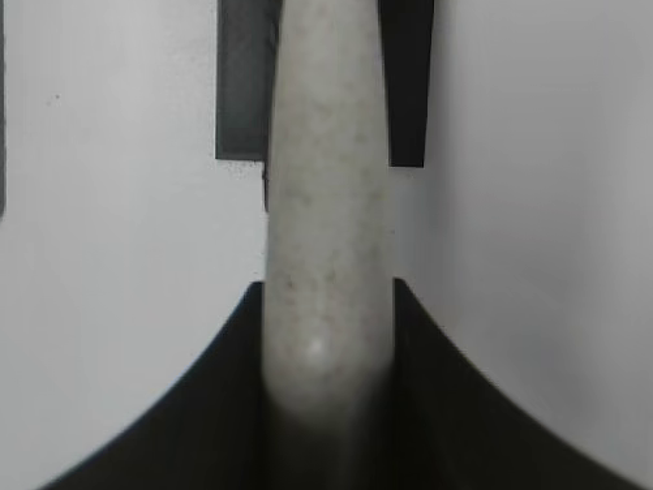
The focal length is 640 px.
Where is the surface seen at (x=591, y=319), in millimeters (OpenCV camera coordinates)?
(105, 30, 258)

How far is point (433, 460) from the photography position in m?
0.07

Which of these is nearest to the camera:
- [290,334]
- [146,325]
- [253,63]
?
[290,334]

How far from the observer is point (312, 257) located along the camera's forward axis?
8.8 cm

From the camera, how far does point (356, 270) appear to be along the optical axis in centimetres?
8.9

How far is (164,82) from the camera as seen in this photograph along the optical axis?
237mm

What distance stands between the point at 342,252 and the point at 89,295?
0.19 meters

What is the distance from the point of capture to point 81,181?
24.5cm

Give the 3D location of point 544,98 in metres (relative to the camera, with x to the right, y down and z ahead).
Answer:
(0.083, -0.056, 0.239)

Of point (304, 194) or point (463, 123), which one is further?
point (463, 123)

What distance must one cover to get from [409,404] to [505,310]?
18.5cm

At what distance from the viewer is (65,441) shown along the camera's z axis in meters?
0.27

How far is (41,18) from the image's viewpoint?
233 millimetres

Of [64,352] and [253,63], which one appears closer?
[253,63]

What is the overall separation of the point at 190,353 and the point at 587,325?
158 millimetres

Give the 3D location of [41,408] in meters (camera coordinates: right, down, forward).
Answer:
(-0.114, 0.065, 0.264)

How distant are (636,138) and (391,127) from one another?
94mm

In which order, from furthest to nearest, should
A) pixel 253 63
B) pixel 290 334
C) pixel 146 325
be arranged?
pixel 146 325 → pixel 253 63 → pixel 290 334

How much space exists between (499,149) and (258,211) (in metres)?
0.10

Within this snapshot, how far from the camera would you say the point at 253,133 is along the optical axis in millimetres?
237

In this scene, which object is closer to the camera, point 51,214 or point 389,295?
point 389,295

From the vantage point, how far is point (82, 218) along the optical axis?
24.8 centimetres

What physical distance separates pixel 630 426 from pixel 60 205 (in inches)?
9.60
